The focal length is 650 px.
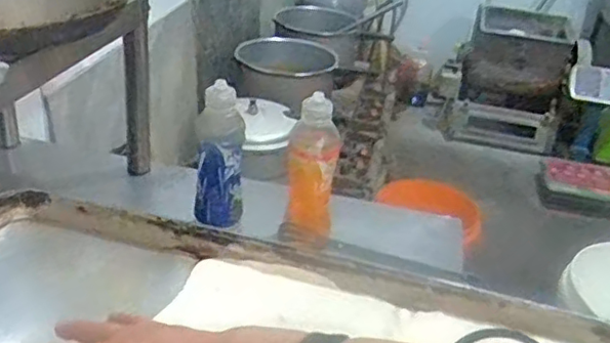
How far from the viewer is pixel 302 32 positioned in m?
2.428

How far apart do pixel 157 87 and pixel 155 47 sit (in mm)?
108

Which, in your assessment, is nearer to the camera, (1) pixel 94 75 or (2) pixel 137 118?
(2) pixel 137 118

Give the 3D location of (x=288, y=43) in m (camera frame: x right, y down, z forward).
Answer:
(-0.055, -0.429, 2.184)

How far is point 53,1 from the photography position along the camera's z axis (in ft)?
2.311

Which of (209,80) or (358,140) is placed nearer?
(209,80)

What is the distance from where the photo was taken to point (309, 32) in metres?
2.418

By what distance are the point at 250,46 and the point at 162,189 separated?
1.232 metres

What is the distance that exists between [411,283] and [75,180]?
953mm

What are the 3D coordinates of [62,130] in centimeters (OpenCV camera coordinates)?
(-49.5, -8.4, 133.5)

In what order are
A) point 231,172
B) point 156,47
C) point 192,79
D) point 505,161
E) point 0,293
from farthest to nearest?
point 505,161 > point 192,79 > point 156,47 > point 231,172 > point 0,293

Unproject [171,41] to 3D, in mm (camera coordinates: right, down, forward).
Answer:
(-366, -358, 1798)

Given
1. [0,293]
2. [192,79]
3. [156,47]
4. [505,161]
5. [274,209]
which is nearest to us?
[0,293]

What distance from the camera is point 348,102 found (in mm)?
2462

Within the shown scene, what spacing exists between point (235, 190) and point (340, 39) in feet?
4.537

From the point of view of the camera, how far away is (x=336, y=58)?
2.175 m

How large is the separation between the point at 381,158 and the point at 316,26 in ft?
1.784

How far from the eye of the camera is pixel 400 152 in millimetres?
2531

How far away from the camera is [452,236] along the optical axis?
0.974 metres

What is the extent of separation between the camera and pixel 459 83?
2.777m

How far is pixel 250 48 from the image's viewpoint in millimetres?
2210

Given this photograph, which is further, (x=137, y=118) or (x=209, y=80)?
(x=209, y=80)

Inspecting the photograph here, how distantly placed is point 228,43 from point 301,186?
5.039 ft
